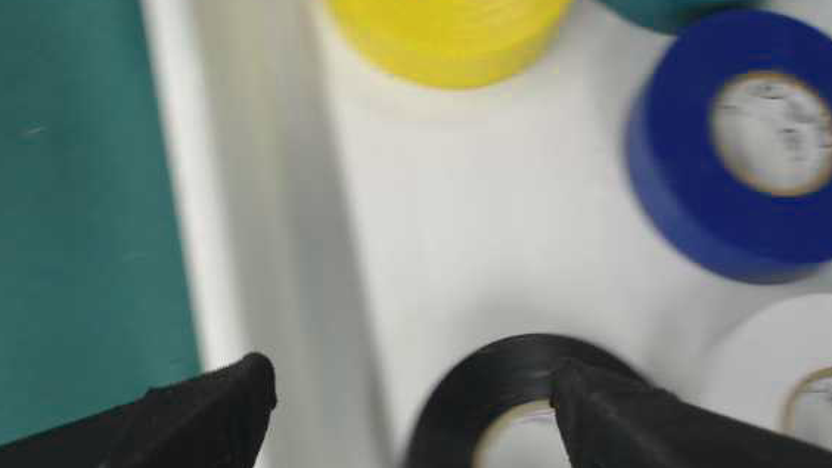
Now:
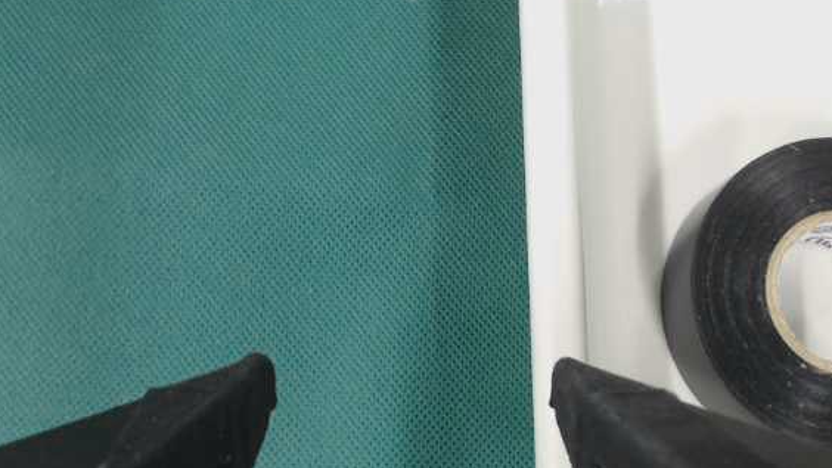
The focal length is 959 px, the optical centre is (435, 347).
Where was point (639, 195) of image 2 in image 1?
[368, 398]
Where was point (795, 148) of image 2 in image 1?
[496, 343]
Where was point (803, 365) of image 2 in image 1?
out of view
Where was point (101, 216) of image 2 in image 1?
out of view
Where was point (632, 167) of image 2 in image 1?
[358, 372]
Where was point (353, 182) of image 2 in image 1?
hidden
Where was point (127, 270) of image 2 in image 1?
out of view
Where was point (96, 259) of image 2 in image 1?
out of view
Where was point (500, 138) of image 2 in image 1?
hidden
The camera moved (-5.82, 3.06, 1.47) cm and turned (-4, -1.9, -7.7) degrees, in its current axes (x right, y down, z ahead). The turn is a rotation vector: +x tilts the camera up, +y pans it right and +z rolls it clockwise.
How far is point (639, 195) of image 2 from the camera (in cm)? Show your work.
In image 1: (368, 398)
Lens distortion: small
Without the rotation = (368, 398) rotated by (4, 1.9, 7.7) degrees = (398, 324)
Shift in x = 398 - 639 = -241 px
Pixels from centre = 398 - 435 = -37 px
Depth = (focal length * move right - pixels from centre * move ahead) / shift = (959 * (-5.82) - (-37) * 1.47) / (-241) = (-5581.38 - (-54.39)) / (-241) = -5526.99 / (-241) = 22.9 cm
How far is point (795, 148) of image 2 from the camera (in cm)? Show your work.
In image 1: (496, 343)
Lens distortion: small
Without the rotation = (496, 343) rotated by (4, 1.9, 7.7) degrees = (533, 286)
Shift in x = 533 - 795 = -262 px
Pixels from centre = 533 - 435 = 98 px
Depth = (focal length * move right - pixels from centre * move ahead) / shift = (959 * (-5.82) - 98 * 1.47) / (-262) = (-5581.38 - 144.06) / (-262) = -5725.44 / (-262) = 21.9 cm
